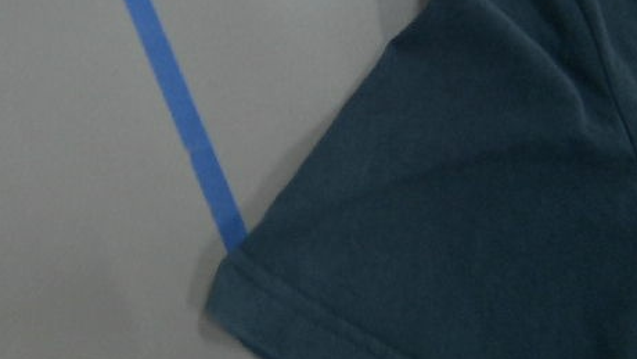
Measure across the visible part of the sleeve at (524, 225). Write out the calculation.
Physical size ≈ 14.0 cm
Opposite edges: (344, 105), (628, 294)
Apparent size = √((628 − 344)² + (294 − 105)²) = 341 px
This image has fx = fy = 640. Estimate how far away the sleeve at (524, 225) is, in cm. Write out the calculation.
Distance from the camera = focal length × physical size ÷ apparent size = 640 × 14.0 ÷ 341 = 26.3 cm
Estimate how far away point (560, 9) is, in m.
0.28
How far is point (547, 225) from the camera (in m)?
0.26
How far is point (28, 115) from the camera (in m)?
0.24
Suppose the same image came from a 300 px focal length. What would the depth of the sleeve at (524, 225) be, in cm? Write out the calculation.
Distance from the camera = focal length × physical size ÷ apparent size = 300 × 14.0 ÷ 341 = 12.3 cm
